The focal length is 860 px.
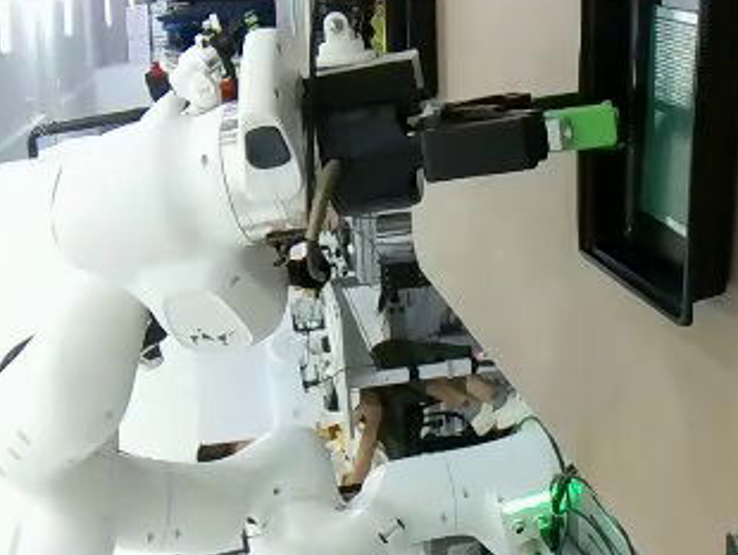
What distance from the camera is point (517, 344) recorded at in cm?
75.2

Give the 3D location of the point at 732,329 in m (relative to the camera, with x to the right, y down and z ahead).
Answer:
(0.180, 0.025, 0.402)

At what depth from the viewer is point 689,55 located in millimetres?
413

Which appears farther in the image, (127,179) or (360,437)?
(360,437)

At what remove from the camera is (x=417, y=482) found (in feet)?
3.447

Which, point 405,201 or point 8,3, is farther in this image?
point 8,3

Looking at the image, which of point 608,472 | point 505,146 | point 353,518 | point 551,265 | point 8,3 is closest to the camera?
point 505,146

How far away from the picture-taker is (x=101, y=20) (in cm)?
756.7

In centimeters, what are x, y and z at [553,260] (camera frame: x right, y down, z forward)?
(13.9, -1.3, 64.3)

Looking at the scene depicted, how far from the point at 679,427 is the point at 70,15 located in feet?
22.243

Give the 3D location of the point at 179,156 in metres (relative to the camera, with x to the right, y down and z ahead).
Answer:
(-0.109, -0.069, 0.480)

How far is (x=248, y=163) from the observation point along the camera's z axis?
1.509 feet

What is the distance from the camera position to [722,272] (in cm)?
39.4

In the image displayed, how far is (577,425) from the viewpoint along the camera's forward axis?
629 mm

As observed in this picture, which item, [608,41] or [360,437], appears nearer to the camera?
[608,41]

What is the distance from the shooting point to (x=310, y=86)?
478 millimetres

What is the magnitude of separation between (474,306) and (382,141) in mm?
430

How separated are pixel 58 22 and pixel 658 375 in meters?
6.408

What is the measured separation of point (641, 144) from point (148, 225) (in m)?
0.288

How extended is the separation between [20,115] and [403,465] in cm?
475.7

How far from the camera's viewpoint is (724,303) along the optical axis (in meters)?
0.406

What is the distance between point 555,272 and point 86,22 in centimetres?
712.7

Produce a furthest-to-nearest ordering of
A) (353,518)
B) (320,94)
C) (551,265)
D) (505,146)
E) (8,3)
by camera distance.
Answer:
(8,3) → (353,518) → (551,265) → (320,94) → (505,146)
